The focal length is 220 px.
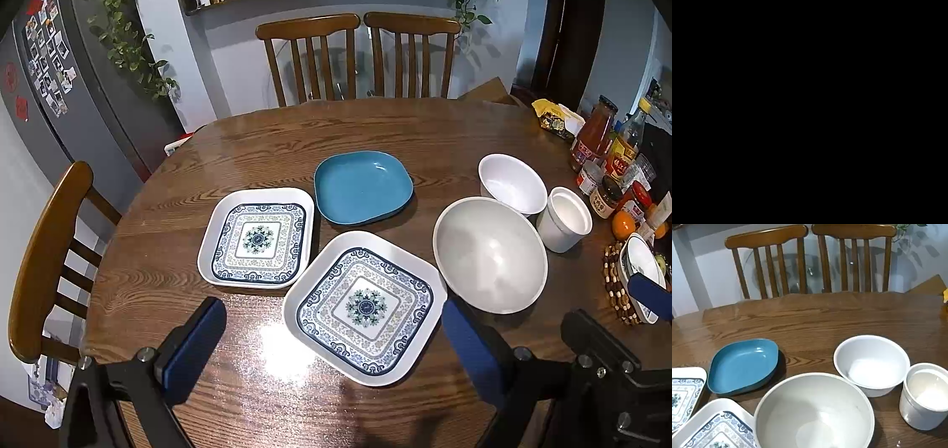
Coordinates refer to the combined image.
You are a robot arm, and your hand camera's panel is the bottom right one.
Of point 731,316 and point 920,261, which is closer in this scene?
point 731,316

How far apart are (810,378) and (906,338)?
9.48 inches

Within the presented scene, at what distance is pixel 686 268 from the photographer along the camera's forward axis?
1.173 m

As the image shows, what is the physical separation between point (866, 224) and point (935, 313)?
0.718m

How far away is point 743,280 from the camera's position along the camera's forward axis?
1.142 metres

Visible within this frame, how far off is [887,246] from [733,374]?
1017mm

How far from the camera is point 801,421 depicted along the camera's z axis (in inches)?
10.80

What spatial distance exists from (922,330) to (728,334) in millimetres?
429

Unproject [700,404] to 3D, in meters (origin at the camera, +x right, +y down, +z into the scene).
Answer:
(-0.187, 0.107, 0.328)

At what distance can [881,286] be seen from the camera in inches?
51.42

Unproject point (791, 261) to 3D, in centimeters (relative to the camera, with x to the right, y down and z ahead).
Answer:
(-10.4, -43.6, 123.4)

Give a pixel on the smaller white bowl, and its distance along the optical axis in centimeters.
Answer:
[872, 365], 35.0 centimeters

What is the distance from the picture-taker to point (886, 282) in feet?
3.699

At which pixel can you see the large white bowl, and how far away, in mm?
[814, 424], 273 mm

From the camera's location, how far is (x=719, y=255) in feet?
4.120

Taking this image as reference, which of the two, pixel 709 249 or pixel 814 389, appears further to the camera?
pixel 709 249

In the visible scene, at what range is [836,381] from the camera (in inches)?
10.72

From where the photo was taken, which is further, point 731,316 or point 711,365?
point 731,316

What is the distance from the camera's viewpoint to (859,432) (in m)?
0.229

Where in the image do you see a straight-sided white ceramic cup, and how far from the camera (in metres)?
[931, 399], 0.260 metres
